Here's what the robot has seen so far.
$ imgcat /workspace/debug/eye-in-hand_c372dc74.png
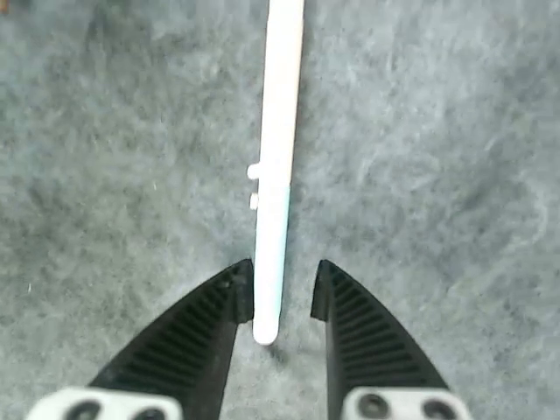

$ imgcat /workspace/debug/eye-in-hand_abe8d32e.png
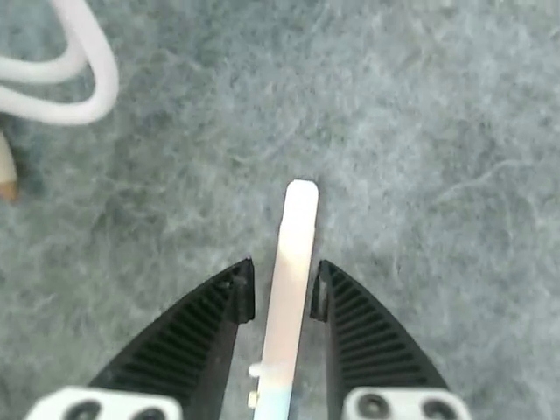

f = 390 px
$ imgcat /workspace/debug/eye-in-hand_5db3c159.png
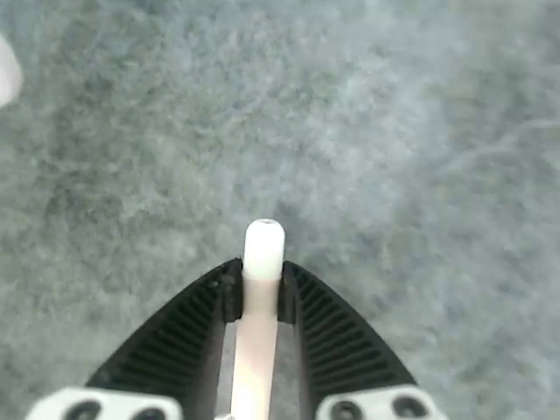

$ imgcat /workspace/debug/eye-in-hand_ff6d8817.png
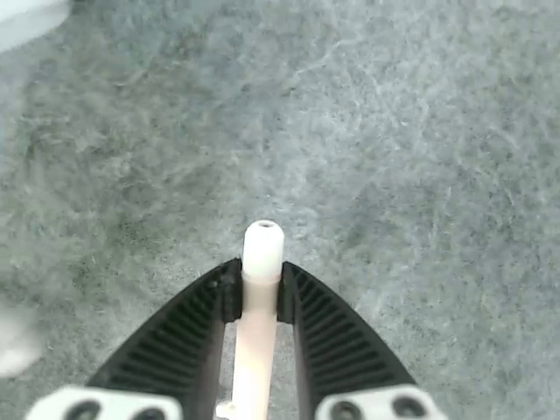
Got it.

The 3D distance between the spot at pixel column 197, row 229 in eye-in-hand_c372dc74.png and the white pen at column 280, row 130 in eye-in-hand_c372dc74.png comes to 54 mm.
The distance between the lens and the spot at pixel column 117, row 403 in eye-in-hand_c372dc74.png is 71 mm.
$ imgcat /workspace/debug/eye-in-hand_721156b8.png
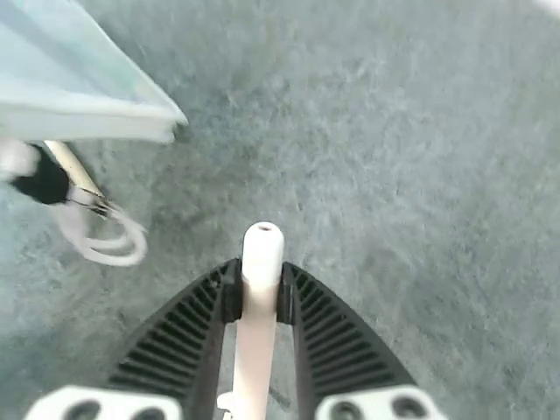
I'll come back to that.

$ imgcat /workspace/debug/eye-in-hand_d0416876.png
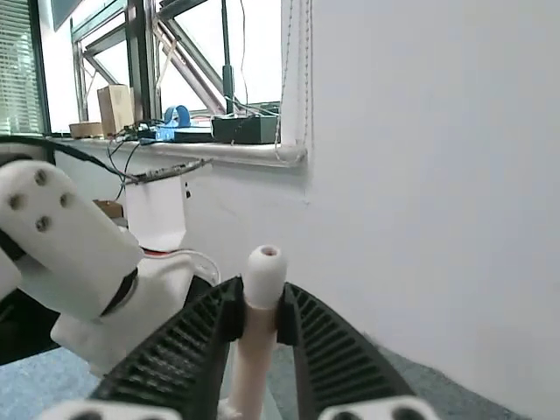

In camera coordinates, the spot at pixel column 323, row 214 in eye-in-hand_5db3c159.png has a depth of 126 mm.
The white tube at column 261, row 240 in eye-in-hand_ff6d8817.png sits 116 mm from the camera.
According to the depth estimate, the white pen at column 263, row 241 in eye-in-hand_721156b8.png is 119 mm from the camera.
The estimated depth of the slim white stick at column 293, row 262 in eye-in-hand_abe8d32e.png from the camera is 141 mm.
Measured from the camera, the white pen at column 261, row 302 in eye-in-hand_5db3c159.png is 121 mm away.
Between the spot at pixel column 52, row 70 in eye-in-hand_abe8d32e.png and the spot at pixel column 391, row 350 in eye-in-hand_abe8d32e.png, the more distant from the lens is the spot at pixel column 52, row 70 in eye-in-hand_abe8d32e.png.
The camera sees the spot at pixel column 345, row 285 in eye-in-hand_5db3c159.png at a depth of 133 mm.
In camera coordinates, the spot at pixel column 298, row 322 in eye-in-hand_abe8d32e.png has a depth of 143 mm.
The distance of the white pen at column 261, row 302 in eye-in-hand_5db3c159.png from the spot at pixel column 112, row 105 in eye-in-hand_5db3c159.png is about 72 mm.
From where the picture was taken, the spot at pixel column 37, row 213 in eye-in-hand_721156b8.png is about 277 mm away.
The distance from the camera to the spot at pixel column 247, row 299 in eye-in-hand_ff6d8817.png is 124 mm.
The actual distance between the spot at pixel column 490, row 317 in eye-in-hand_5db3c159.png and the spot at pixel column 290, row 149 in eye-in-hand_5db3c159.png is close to 92 mm.
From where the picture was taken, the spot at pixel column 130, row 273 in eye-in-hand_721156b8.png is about 271 mm away.
